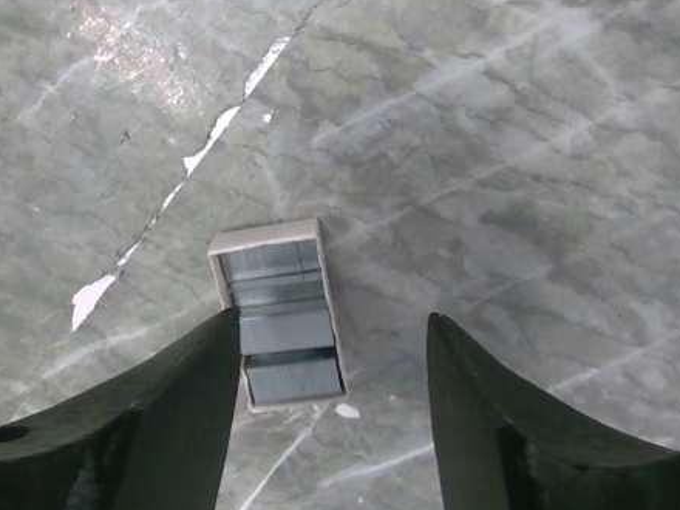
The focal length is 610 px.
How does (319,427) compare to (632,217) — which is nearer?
(632,217)

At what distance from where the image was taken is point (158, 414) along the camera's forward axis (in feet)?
0.290

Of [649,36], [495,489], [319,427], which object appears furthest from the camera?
[319,427]

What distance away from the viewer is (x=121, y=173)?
169 millimetres

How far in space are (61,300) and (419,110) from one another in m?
0.119

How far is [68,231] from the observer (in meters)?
0.176

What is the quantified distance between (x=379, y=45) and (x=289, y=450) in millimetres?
132

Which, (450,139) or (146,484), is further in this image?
(450,139)

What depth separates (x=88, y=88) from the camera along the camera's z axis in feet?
0.524

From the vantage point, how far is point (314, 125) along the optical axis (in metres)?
0.162

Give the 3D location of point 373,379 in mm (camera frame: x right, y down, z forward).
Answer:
(11, 39, 193)

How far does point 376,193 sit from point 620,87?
0.070 m

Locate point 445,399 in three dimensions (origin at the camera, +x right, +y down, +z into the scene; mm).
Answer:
(19, 26, 111)

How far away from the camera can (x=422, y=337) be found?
0.187 m

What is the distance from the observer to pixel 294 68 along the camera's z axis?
0.515ft

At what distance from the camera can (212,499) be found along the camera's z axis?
0.121m

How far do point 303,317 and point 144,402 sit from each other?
0.279ft

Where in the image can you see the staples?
(277, 319)
